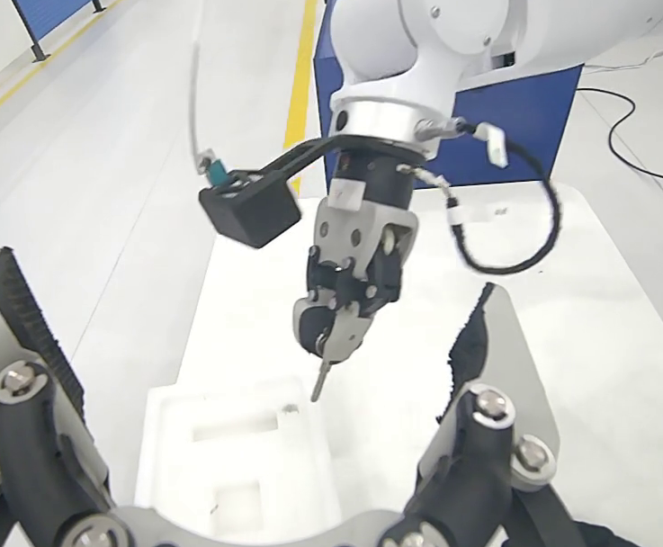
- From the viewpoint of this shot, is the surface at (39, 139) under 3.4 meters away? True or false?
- true
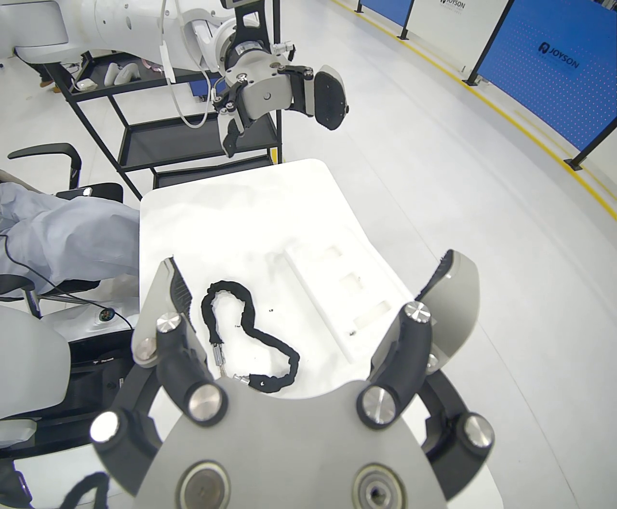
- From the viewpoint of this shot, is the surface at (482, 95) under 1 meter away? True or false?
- false
